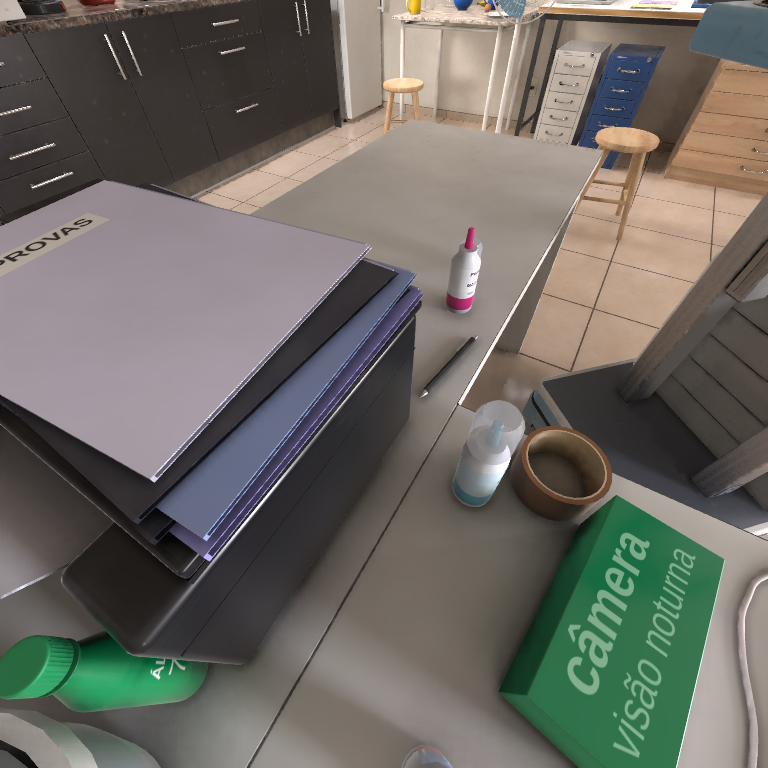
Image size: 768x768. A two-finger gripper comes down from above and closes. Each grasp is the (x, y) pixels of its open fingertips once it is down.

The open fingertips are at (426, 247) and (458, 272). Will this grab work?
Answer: No

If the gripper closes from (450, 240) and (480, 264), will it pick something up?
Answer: Yes

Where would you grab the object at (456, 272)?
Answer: [[451, 253], [485, 252]]

